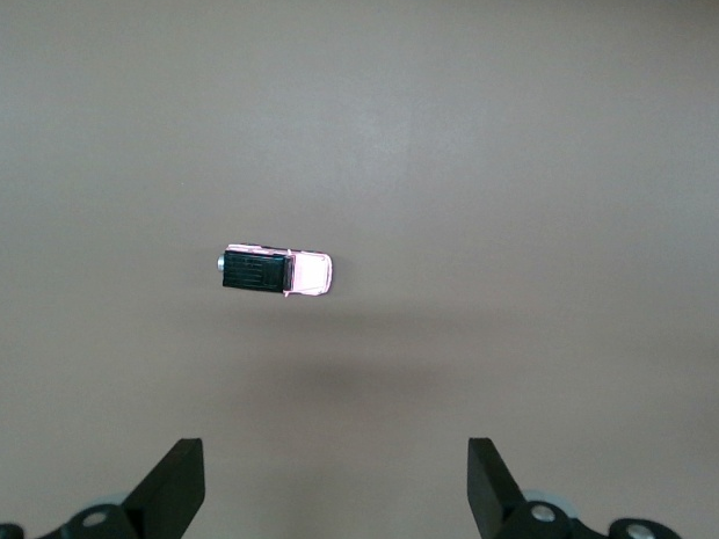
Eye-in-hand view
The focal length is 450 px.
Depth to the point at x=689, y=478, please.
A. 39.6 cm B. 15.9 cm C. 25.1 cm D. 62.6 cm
D.
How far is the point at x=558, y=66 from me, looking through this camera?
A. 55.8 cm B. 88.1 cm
A.
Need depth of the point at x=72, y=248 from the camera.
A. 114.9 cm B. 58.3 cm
B.
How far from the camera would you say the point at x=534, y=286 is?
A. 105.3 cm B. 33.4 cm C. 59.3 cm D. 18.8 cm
C.
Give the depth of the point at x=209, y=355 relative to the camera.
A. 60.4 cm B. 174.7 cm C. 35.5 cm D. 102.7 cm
A.
